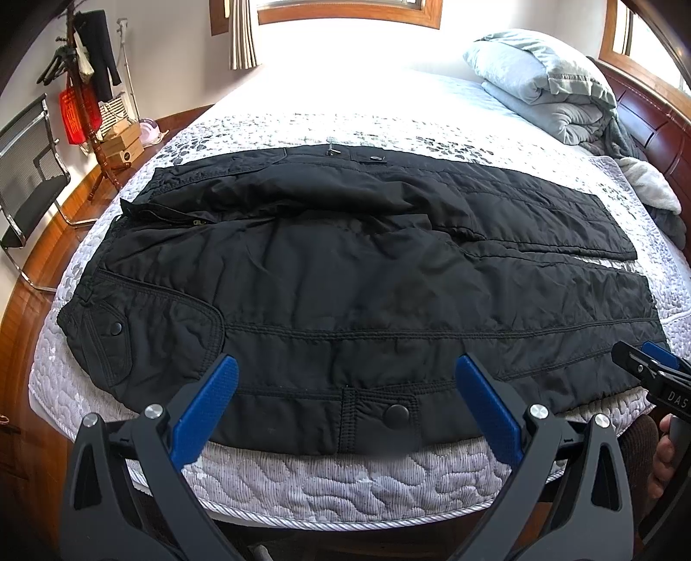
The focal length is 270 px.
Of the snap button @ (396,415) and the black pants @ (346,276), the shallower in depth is the snap button.
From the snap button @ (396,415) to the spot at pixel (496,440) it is 11.0 centimeters.
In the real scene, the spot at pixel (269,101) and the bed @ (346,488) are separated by 91.3 centimeters, point to point.
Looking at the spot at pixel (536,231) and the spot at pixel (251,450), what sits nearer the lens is the spot at pixel (251,450).
